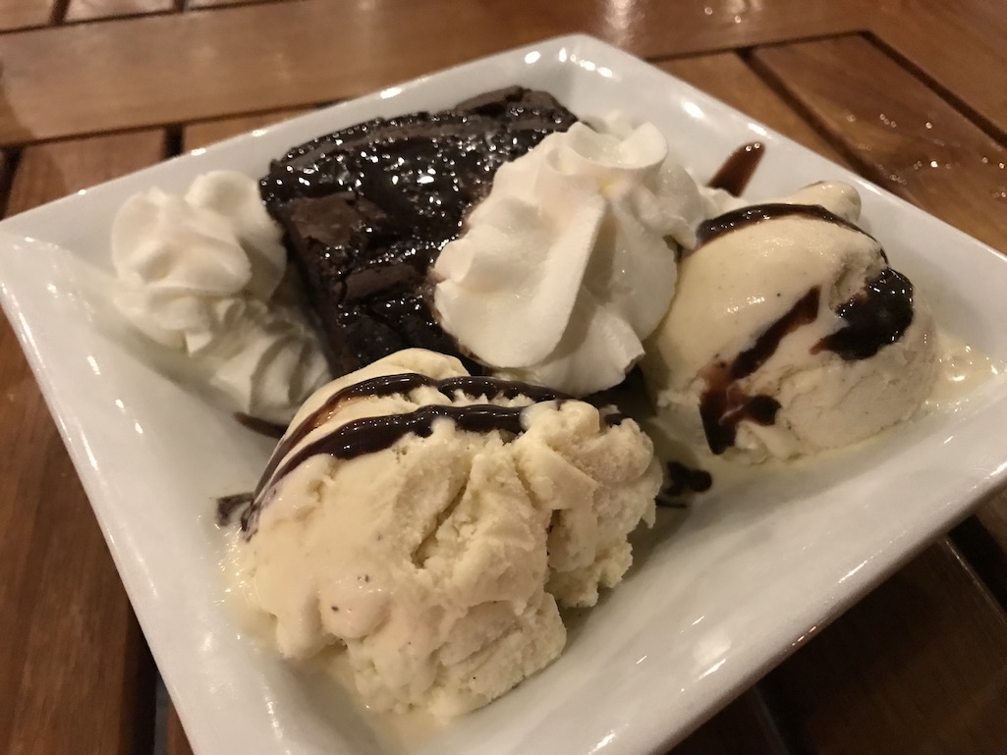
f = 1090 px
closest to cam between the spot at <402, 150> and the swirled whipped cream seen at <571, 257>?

the swirled whipped cream seen at <571, 257>

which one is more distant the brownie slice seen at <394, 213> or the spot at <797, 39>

the spot at <797, 39>

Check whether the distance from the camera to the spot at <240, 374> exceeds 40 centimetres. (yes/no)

no

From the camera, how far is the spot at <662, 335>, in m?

0.234 metres

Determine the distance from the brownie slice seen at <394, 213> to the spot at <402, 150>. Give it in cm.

1.9 centimetres

